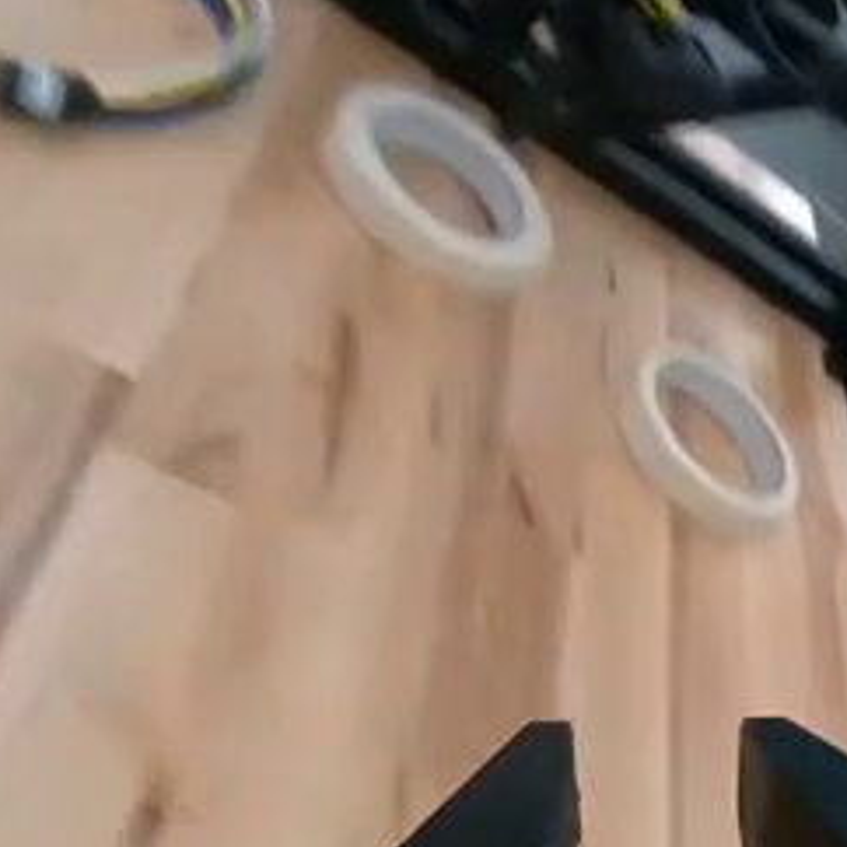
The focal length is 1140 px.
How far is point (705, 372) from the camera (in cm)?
57.3
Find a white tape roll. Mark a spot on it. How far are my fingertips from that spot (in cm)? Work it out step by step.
Where the fingertips would meet: pixel (657, 773), depth ≈ 11.0 cm
White tape roll: pixel (390, 120), depth ≈ 53.7 cm
Ahead = object depth - fingertip depth = 53.7 - 11.0 = 42.7 cm
Right of the fingertips ≈ -8.7 cm
Down from the fingertips ≈ -23.5 cm
Straight-line distance = sqrt(ahead^2 + right^2 + down^2) = sqrt(42.7^2 + (-8.7)^2 + (-23.5)^2) = 49.5 cm
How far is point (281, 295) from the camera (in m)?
0.437
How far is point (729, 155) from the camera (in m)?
0.786
